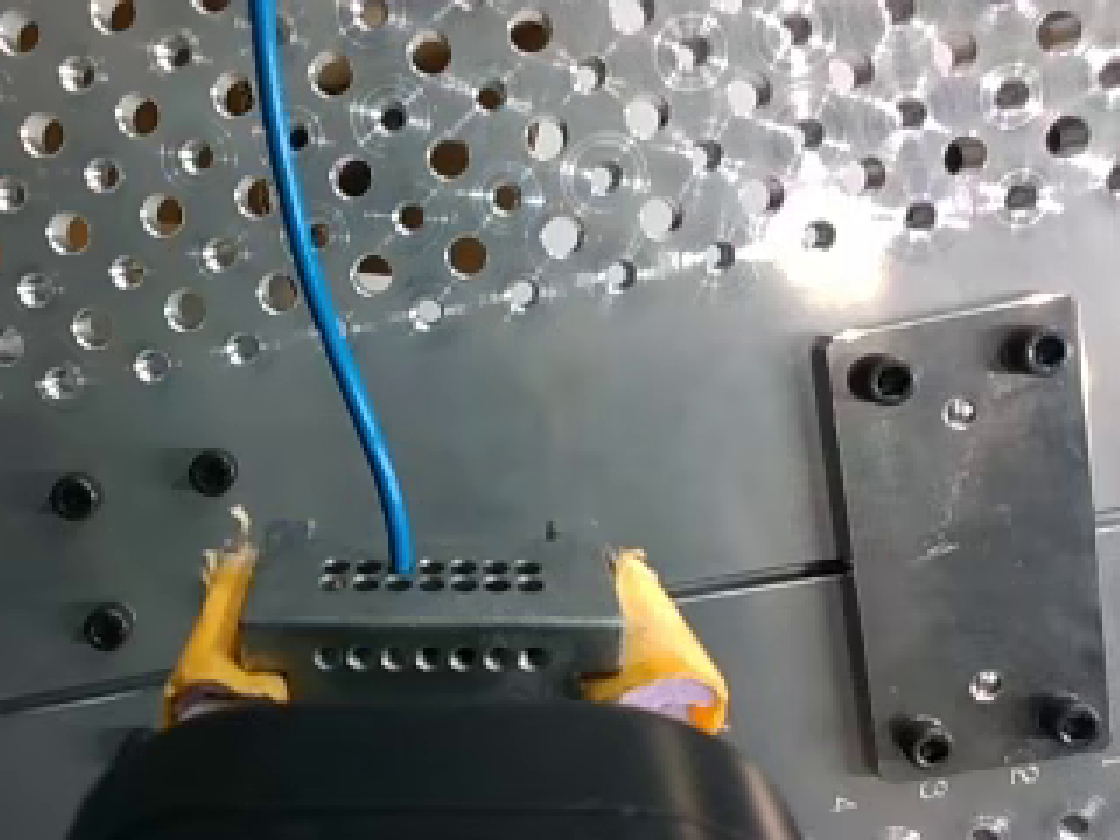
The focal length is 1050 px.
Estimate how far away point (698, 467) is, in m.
0.225
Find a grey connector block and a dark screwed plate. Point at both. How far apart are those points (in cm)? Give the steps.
Grey connector block: pixel (428, 635), depth ≈ 10.7 cm
Dark screwed plate: pixel (974, 526), depth ≈ 22.1 cm
Gap in the image plane ≈ 11.6 cm
Depth gap = 22.1 - 10.7 = 11.4 cm
Straight-line distance = √(gap in the image plane² + depth gap²) = √(11.6² + 11.4²) = 16.3 cm
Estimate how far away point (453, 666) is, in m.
0.109
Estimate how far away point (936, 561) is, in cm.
22.3
